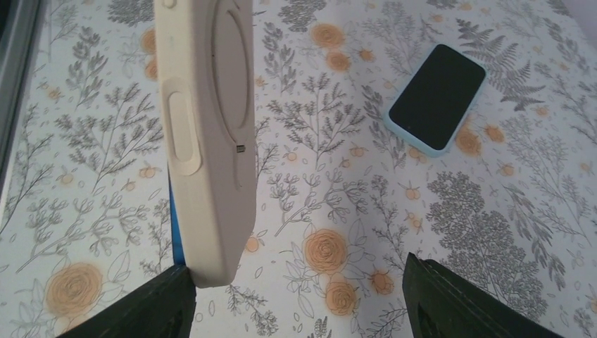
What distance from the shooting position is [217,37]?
98mm

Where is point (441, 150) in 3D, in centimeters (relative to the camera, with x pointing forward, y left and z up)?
(31.2, -14.6, 2.2)

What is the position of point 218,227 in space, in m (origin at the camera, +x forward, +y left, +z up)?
(0.091, 0.024, -0.017)

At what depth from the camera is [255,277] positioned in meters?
0.254

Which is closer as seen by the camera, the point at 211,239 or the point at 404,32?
the point at 211,239

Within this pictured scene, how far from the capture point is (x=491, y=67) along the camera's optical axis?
0.386 metres

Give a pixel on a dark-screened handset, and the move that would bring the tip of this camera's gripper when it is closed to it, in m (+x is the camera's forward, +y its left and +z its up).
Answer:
(436, 97), offset (0.243, -0.152, 0.117)

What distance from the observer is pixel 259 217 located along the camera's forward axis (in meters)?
0.274

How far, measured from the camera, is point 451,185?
311 mm

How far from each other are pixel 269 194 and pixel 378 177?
0.111 m

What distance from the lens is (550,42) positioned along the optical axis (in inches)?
16.47

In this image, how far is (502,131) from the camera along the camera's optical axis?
13.64 inches

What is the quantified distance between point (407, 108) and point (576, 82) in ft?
0.848

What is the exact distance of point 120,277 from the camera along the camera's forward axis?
0.241 m

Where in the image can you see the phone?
(174, 232)

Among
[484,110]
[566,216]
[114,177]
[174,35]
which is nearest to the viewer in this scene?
[174,35]

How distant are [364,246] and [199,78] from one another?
0.752ft

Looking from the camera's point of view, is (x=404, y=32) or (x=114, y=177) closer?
(x=114, y=177)

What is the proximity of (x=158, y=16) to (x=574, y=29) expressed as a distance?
58.8 cm
